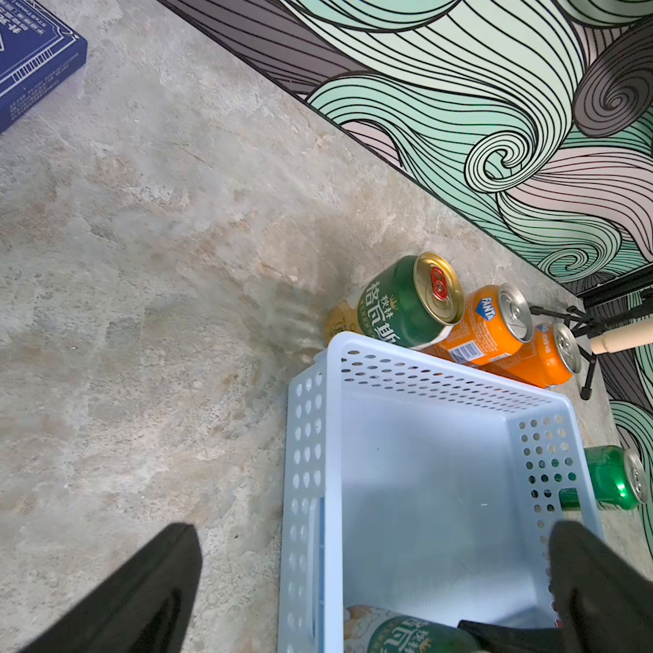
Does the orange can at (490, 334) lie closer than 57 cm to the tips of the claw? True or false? true
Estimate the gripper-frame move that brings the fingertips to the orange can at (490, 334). right 10.3 cm, down 5.8 cm, forward 22.3 cm
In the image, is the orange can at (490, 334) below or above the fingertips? above
